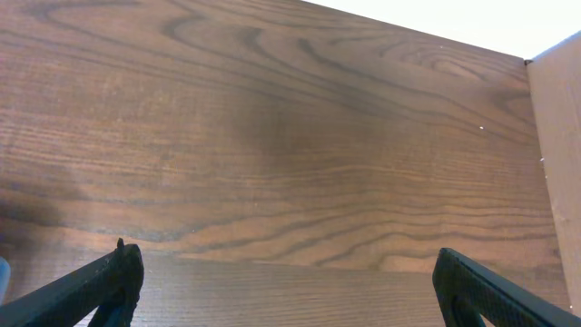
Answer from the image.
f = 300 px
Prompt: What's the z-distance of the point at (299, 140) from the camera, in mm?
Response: 356 millimeters

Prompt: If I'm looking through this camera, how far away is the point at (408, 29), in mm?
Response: 448 millimeters

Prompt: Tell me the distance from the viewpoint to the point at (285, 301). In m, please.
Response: 0.305 meters

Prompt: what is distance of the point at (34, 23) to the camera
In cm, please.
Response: 31.6 centimeters

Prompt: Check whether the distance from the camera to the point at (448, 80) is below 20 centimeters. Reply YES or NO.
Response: NO

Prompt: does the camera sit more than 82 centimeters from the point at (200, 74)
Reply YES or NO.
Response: NO

